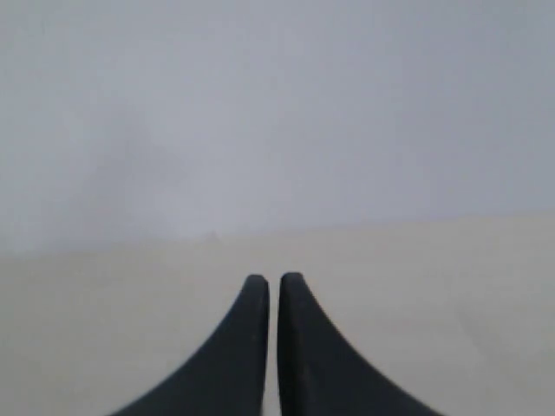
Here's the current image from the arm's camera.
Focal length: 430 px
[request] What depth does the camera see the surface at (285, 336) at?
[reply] 9.0 cm
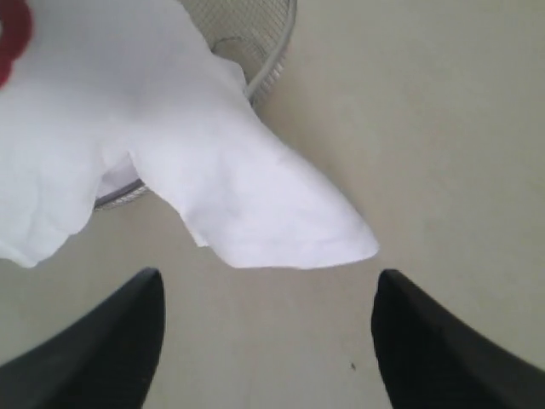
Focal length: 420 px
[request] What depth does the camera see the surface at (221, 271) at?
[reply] 32.4 cm
